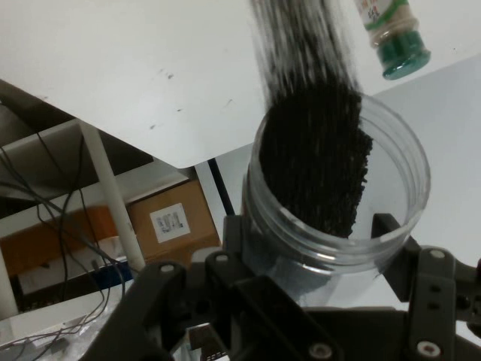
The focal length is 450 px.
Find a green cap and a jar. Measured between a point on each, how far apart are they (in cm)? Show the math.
Green cap: pixel (403, 54), depth: about 33.7 cm
Jar: pixel (391, 25), depth: about 34.0 cm
Offset in the image plane: about 2.3 cm
Depth offset = 34.0 - 33.7 = 0.3 cm
Distance = sqrt(offset in the image plane^2 + depth offset^2) = sqrt(2.3^2 + 0.3^2) = 2.3 cm
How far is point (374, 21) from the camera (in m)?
0.346
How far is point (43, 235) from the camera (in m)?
1.235
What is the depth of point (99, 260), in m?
1.247
